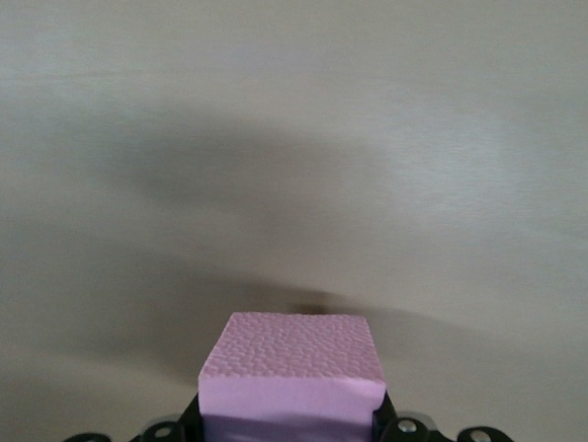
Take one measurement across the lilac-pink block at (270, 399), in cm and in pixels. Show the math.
Real span ~ 5.8 cm
Edges: (199, 399), (382, 399)
Span in pixels = 382 - 199 = 183 px
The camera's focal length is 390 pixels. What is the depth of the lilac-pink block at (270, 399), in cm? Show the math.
Depth = focal length * real span / span in pixels = 390 * 5.8 / 183 = 12.4 cm
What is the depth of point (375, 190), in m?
0.20
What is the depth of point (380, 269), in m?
0.20
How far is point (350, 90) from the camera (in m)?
0.19
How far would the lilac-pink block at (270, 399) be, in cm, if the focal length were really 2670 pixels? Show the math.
Depth = focal length * real span / span in pixels = 2670 * 5.8 / 183 = 84.6 cm
